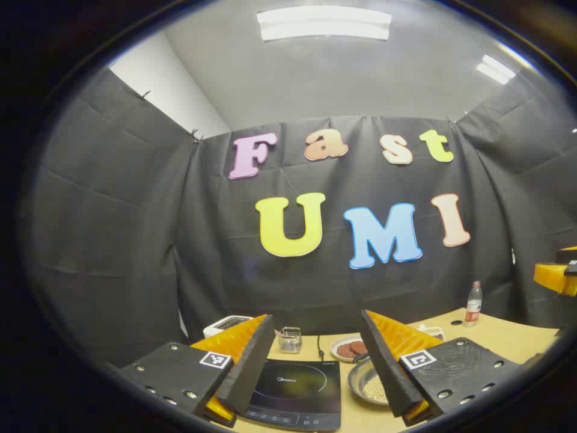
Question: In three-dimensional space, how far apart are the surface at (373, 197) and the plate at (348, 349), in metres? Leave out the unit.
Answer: 0.850

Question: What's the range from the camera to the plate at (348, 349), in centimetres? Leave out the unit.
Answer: 56.2

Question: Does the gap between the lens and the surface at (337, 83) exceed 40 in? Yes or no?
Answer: yes

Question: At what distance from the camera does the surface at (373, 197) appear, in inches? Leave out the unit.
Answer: 37.5

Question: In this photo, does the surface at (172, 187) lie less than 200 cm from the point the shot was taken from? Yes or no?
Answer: yes

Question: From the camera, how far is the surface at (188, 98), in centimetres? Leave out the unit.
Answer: 178.1

